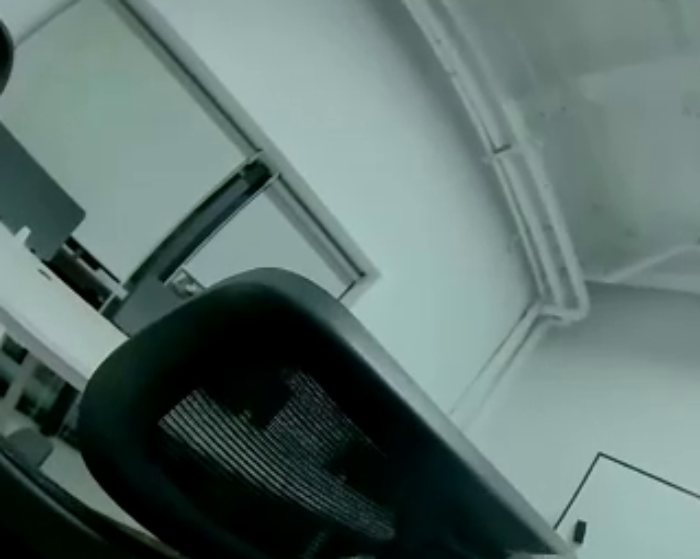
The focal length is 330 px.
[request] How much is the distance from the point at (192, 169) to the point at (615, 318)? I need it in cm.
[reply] Looks like 285.4 cm.
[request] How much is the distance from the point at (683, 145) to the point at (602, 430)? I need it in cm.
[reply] Looks like 191.9 cm.
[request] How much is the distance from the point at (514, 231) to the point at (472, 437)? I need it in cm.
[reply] Looks like 153.5 cm.
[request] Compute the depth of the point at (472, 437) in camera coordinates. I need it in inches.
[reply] It's roughly 79.3 in from the lens.
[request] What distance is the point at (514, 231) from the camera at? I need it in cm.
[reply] 227.7 cm from the camera.
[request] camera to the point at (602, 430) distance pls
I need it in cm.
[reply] Looks like 149.0 cm.
